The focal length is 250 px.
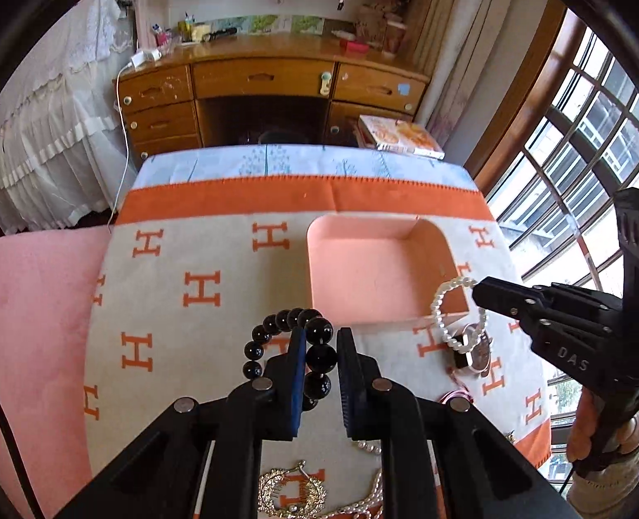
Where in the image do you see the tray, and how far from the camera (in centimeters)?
(372, 273), 30.9 centimeters

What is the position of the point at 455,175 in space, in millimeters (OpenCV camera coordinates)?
(285, -180, 460)

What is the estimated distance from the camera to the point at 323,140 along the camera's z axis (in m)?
0.942

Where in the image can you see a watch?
[475, 352]

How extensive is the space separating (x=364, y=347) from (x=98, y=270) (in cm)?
37.7

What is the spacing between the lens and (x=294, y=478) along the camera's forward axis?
0.182m

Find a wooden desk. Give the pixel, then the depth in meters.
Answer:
(276, 79), 0.699 meters

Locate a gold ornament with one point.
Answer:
(291, 492)

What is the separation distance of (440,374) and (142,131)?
3.956 feet

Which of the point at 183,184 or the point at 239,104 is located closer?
the point at 183,184

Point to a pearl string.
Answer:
[359, 513]

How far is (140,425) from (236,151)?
436mm

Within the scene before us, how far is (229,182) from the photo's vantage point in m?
0.359

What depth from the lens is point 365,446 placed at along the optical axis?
207mm

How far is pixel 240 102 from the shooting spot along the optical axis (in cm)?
93.3

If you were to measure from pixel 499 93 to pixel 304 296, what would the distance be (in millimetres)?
875

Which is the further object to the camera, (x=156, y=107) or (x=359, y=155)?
(x=156, y=107)

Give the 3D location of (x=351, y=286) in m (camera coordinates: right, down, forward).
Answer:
(0.038, 0.032, 0.296)

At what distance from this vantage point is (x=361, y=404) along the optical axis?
68 millimetres

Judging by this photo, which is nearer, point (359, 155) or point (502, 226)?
point (359, 155)

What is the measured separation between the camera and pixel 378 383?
2.92 inches

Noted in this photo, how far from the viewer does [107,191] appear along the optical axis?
828 mm
